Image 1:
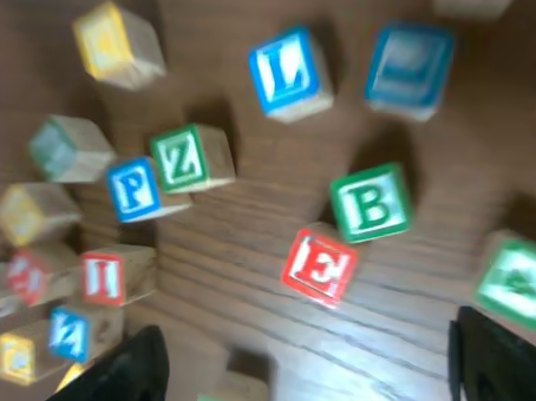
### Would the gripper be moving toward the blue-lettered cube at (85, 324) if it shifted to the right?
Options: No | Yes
No

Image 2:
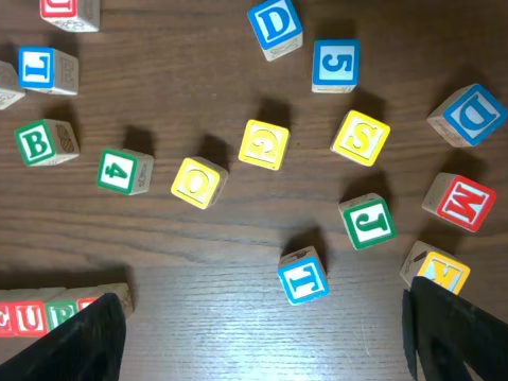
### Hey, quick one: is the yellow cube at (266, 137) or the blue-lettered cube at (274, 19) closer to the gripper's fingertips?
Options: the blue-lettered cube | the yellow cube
the yellow cube

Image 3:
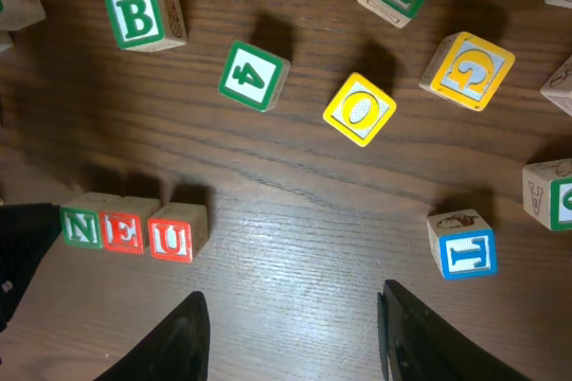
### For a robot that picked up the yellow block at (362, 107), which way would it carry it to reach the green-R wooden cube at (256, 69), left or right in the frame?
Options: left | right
left

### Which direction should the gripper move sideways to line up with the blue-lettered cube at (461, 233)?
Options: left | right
right

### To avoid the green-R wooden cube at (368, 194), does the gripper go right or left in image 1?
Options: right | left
left

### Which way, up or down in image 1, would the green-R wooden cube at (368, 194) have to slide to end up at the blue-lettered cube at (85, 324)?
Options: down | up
down

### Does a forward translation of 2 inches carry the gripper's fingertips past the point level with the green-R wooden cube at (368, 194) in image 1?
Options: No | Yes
No

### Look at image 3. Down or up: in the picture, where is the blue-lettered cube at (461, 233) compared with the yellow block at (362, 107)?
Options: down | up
down

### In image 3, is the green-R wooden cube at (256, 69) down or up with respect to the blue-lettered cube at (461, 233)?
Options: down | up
up

